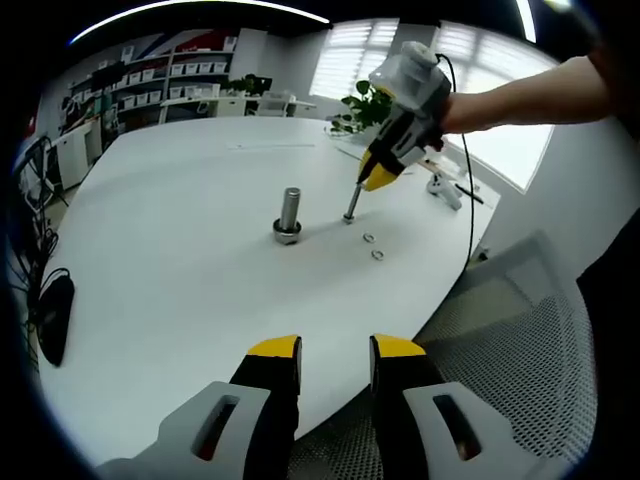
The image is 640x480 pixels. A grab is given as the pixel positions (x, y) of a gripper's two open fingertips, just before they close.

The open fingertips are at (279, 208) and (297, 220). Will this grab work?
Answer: Yes

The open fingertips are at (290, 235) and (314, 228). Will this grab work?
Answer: No

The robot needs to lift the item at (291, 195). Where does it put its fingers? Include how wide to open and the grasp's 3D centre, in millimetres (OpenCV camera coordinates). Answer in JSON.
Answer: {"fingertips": [[277, 216], [301, 212]], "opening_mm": 32, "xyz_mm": [-51, -35, 246]}

